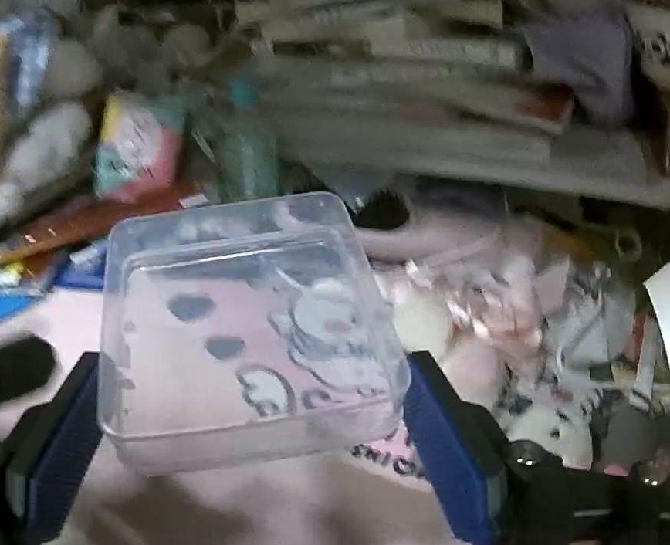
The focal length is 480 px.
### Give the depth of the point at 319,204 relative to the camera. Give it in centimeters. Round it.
16 centimetres

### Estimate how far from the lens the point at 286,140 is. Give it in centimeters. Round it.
36 centimetres

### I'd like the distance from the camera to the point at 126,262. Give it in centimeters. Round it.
15 centimetres

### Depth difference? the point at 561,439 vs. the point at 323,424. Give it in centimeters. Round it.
7 centimetres

